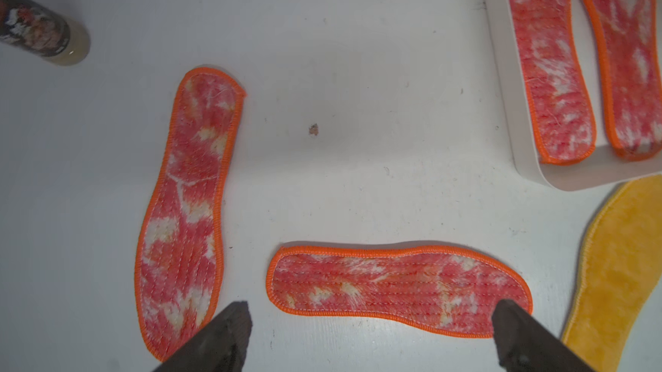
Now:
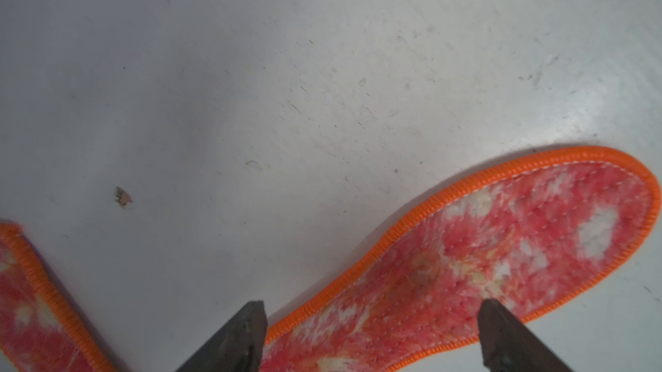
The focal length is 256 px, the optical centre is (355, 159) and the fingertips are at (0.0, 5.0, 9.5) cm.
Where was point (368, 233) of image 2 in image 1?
[411, 240]
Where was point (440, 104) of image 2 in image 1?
[476, 213]
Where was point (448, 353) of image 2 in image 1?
[406, 326]
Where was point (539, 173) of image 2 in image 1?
[495, 270]
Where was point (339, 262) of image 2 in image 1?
[389, 243]
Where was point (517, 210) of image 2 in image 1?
[478, 279]
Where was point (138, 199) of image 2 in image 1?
[319, 137]
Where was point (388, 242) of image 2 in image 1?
[420, 250]
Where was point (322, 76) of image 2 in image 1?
[442, 163]
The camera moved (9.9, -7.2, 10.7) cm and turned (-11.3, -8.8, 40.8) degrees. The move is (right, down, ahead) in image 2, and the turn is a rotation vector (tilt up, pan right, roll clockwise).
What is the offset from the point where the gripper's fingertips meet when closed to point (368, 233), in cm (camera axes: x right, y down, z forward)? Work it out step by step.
Match in image 1: (411, 240)
Lens distortion: small
With the camera's turn undone = (411, 240) rotated by (11.3, 8.8, -40.8) degrees = (473, 123)
Parallax in y = 123 − 233 = -110 px
Pixels from centre = 123 − 159 = -36 px
Depth = (focal length × move down − pixels from centre × move ahead) ÷ parallax = (256 × (-7.2) − (-36) × 10.7) ÷ (-110) = (-1843.2 − (-385.2)) ÷ (-110) = -1458 ÷ (-110) = 13.3 cm
Right of the camera ≈ 0.7 cm
Down from the camera ≈ 3.6 cm
Offset = (right, down, depth) − fingertips = (0.7, 3.6, 13.3) − (0.0, 5.0, 9.5) = (0.7, -1.4, 3.8) cm
Between the fingers? no
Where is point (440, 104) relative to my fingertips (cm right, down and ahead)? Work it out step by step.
Match in image 1: (476, 213)
Lens distortion: small, but non-square pixels can throw off triangulation
Depth ≈ 11.5 cm
Right of the camera ≈ 3.8 cm
Down from the camera ≈ -2.3 cm
Offset = (right, down, depth) − fingertips = (3.8, -2.3, 11.5) − (0.0, 5.0, 9.5) = (3.8, -7.3, 2.0) cm
Between the fingers? no
